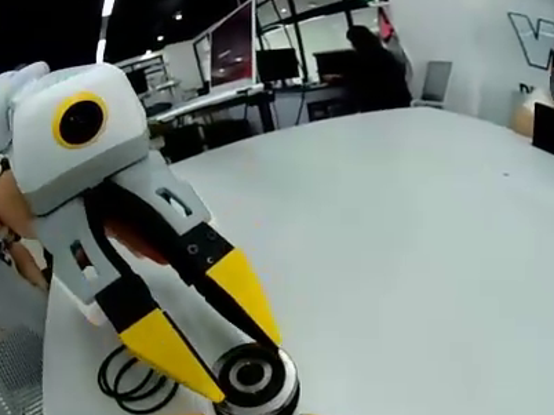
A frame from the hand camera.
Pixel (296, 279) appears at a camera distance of 19.9 centimeters.
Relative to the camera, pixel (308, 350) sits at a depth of 14.3 centimeters.
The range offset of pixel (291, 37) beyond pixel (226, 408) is 370.7 centimeters.
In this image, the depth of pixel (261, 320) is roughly 12.1 centimeters.
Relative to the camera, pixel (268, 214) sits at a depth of 29.4 centimeters.
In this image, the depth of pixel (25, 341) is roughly 16.6 centimeters.
